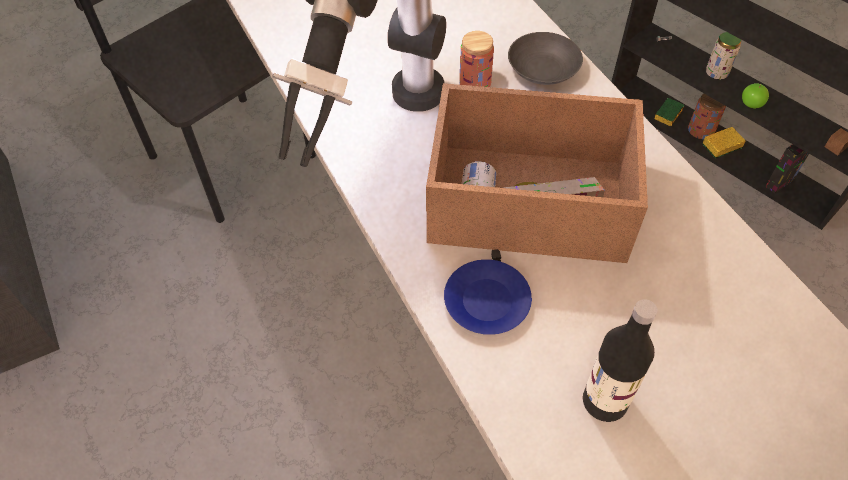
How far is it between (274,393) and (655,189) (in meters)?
1.159

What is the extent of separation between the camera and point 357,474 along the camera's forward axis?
1977 mm

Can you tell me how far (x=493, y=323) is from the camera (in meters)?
1.369

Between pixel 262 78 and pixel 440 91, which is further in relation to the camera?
pixel 262 78

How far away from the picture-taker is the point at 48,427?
2.058m

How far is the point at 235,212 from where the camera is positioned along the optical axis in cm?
247.3

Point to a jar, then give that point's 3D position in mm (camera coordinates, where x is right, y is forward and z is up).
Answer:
(476, 59), at (111, 1630, 381)

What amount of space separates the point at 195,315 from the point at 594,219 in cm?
134.3

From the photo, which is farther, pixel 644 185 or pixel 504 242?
pixel 504 242

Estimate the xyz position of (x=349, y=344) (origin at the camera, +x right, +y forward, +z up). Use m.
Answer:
(-0.212, 2.194, -0.297)

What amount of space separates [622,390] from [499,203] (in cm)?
38.4

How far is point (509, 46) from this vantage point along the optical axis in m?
1.807

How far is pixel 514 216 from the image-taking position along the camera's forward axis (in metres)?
1.379

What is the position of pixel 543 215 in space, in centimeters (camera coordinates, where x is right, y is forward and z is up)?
(21.1, 136.6, 4.3)

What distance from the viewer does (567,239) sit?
141.4 cm

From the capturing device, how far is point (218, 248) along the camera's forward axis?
2392 mm

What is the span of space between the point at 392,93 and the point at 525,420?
0.789m

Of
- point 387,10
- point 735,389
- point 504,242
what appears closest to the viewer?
point 735,389

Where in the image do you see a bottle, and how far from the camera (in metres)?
(621, 365), 1.116 metres
